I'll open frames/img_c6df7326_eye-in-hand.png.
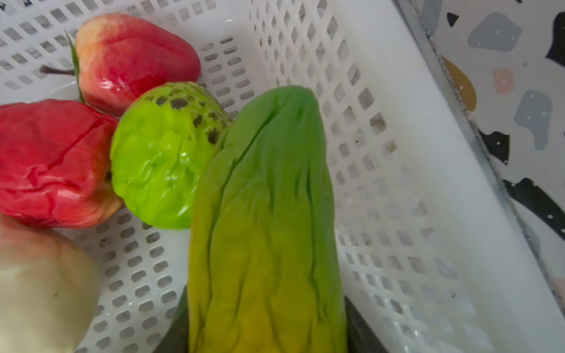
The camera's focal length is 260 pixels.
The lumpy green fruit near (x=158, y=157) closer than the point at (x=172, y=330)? nope
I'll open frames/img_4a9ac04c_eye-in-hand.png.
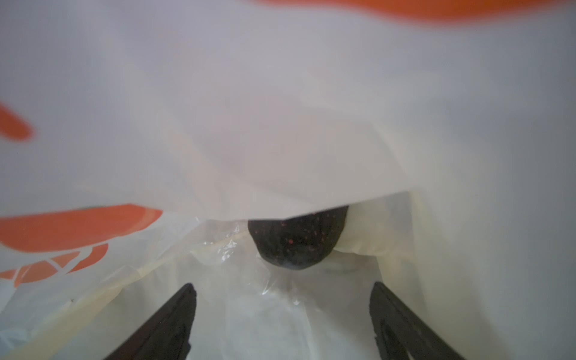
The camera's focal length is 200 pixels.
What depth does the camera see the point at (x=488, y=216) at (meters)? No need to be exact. about 0.12 m
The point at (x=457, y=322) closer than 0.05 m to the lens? nope
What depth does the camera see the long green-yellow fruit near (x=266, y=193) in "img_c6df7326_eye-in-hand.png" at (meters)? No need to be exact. about 0.07 m
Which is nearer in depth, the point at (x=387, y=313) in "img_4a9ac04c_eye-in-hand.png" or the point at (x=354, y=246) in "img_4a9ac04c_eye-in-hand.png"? the point at (x=387, y=313) in "img_4a9ac04c_eye-in-hand.png"
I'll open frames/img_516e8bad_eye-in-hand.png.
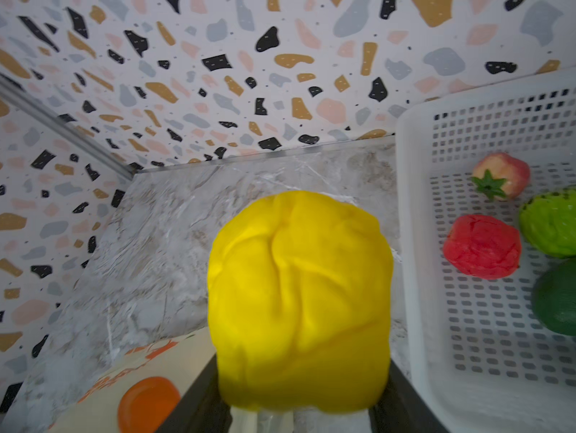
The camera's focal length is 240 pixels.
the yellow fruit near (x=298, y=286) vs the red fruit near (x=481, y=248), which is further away the red fruit
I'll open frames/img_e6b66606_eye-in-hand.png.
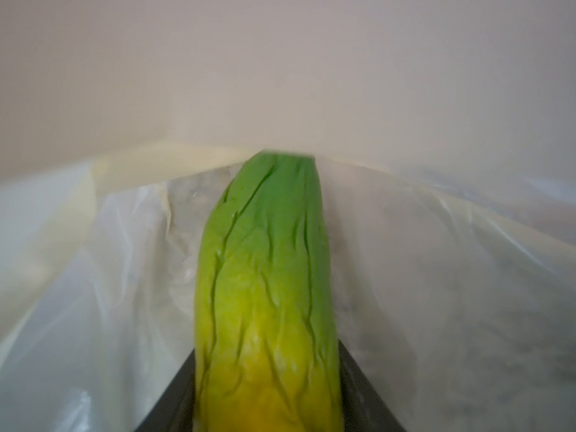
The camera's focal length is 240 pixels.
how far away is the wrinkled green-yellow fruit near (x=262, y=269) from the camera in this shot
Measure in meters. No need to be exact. about 0.07 m
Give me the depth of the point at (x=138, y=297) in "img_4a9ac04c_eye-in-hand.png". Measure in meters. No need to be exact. about 0.19 m
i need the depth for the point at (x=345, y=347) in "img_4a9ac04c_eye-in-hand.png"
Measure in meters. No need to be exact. about 0.12 m
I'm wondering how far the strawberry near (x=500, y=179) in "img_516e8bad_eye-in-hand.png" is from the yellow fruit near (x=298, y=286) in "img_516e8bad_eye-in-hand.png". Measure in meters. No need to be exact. about 0.35 m
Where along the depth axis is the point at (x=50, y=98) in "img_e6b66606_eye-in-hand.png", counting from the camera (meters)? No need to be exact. about 0.16 m
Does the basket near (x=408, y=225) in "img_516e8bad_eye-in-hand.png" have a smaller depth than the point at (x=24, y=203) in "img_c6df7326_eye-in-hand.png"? nope
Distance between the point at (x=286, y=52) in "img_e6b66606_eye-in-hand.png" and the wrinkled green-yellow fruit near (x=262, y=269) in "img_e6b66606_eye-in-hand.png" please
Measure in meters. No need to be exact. about 0.13 m
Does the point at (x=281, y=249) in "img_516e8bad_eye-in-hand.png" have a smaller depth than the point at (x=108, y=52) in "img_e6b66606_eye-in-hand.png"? yep
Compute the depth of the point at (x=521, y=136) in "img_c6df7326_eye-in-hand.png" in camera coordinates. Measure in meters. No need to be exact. about 0.21 m
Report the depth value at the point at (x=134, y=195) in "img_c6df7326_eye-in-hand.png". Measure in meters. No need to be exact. about 0.12 m
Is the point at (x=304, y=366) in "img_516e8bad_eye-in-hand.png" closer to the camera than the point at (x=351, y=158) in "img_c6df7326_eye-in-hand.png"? yep
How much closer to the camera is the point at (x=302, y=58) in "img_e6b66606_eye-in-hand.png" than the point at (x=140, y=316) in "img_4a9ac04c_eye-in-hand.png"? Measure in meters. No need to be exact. 0.04 m
